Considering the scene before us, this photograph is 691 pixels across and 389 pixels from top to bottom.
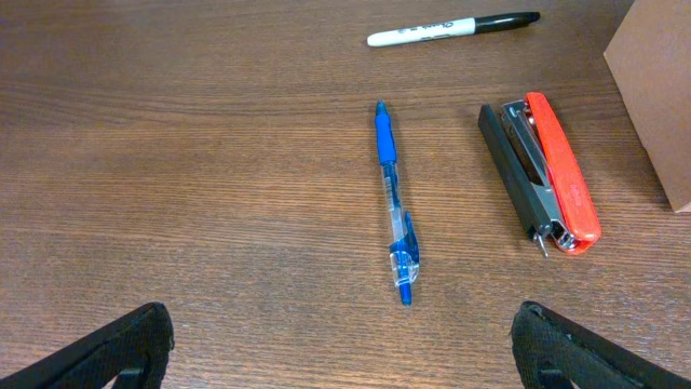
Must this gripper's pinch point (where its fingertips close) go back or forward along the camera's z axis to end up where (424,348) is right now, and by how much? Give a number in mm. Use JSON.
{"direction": "forward", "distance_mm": 81}

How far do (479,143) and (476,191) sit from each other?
0.125 ft

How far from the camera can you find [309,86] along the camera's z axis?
0.935 feet

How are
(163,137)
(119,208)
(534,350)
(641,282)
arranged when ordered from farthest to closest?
(163,137) → (119,208) → (641,282) → (534,350)

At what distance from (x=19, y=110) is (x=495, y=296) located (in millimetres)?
432

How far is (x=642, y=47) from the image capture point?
0.215 meters

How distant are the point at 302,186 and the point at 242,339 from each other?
0.100 m

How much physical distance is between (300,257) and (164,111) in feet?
0.612

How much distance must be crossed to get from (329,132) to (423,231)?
10.2cm

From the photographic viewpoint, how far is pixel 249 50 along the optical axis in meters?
0.322

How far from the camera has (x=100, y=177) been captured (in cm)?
26.8

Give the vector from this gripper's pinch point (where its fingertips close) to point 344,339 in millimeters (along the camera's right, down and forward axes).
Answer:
(0, 43, 89)

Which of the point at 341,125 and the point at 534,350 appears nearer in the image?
the point at 534,350

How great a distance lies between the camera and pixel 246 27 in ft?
1.118

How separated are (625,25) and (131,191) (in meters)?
0.362

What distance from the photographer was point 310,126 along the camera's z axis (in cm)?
26.3

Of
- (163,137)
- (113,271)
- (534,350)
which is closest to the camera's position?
(534,350)

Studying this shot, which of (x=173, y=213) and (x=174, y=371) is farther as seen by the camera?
(x=173, y=213)

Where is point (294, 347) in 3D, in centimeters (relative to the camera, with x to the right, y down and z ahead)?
(-2.8, 8.1, 18.6)

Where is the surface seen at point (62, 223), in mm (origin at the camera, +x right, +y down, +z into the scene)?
(-206, 20, 251)

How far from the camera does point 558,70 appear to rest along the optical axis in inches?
10.06

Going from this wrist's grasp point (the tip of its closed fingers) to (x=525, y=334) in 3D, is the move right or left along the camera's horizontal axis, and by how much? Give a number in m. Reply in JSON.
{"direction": "right", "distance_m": 0.047}

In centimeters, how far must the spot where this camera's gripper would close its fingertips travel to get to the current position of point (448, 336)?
10.5

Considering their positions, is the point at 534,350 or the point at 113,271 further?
the point at 113,271

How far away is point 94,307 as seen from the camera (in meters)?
0.214

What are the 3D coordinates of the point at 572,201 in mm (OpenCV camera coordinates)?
(118, 3, 181)

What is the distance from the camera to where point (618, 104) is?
0.233 m
